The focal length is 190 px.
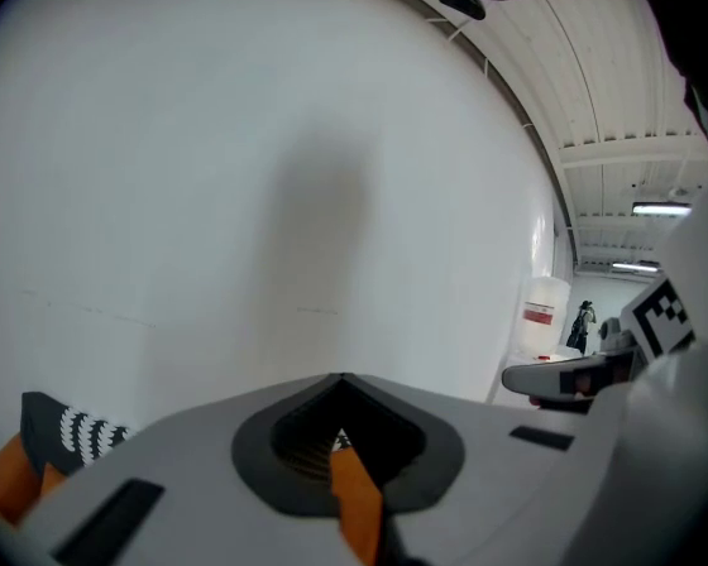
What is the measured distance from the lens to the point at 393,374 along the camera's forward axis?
51.1 cm

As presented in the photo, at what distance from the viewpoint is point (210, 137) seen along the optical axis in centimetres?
24.6

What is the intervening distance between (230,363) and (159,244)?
26.0cm

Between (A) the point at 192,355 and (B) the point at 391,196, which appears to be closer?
(A) the point at 192,355

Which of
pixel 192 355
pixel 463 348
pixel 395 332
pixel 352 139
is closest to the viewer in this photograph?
pixel 192 355

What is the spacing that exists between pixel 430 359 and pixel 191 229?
2.324 feet

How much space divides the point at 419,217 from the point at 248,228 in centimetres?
41.4

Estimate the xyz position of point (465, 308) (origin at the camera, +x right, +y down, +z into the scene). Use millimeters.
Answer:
(402, 92, 637)

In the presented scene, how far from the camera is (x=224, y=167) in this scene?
0.887 feet

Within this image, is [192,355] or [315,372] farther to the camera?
[315,372]

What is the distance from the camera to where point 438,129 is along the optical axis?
1.646ft

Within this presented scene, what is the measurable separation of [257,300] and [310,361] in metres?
0.178

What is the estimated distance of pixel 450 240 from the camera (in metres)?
0.557

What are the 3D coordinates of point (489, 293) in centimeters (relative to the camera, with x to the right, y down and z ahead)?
(56.8, 4.4, 71.5)

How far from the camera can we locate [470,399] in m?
0.793

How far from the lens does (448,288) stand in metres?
0.573

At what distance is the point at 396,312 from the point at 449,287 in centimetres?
22.2

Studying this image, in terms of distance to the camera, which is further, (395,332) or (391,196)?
(395,332)

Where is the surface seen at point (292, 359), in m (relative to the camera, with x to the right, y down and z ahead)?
(-0.128, 0.163, 0.373)

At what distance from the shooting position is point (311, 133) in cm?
33.5

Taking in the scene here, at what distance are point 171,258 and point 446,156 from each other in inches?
30.46

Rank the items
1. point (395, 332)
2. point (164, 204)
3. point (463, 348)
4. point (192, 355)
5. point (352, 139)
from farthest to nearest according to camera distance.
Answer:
1. point (463, 348)
2. point (395, 332)
3. point (352, 139)
4. point (192, 355)
5. point (164, 204)

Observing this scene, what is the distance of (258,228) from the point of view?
0.316 m
